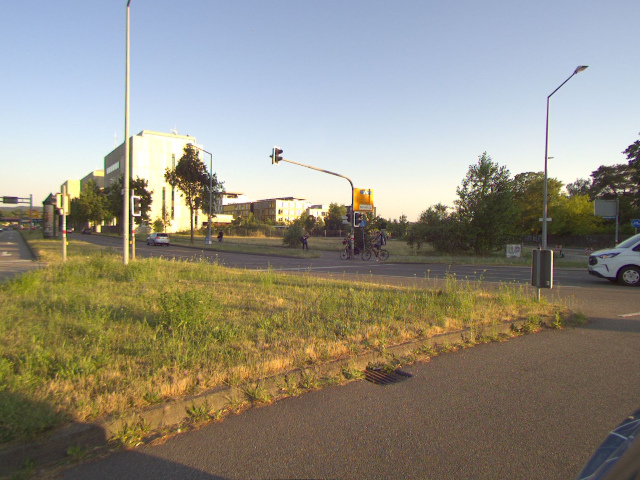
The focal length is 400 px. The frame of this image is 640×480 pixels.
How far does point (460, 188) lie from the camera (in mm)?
32369

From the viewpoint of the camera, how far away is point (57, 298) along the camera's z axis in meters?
7.08

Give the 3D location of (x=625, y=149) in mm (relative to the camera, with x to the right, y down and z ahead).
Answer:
(43905, -12644, 59024)

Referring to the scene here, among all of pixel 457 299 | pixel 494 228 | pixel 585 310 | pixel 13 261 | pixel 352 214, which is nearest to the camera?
pixel 457 299

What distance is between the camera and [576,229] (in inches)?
2683

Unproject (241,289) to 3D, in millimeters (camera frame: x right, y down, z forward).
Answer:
(-1739, 1047, 8678)

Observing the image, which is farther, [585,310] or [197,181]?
[197,181]

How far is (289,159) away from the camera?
74.1ft

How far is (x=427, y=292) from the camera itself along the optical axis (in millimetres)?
8542

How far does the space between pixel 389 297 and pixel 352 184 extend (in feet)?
61.9

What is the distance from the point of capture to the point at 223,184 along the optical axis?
43924 mm

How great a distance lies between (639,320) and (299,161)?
17.9 meters

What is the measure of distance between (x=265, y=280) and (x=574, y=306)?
685 centimetres

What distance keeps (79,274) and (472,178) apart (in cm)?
2918

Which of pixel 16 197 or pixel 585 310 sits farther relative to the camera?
pixel 16 197

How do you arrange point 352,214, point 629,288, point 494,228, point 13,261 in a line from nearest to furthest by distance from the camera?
point 629,288 < point 13,261 < point 352,214 < point 494,228

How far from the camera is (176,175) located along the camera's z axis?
42231mm

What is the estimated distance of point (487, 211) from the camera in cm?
3159

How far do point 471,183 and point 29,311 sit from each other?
104 ft

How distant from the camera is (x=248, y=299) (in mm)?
7710

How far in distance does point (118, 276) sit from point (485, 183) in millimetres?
27431

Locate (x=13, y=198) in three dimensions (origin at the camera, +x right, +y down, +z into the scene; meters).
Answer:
(-55.95, -7.28, 69.99)
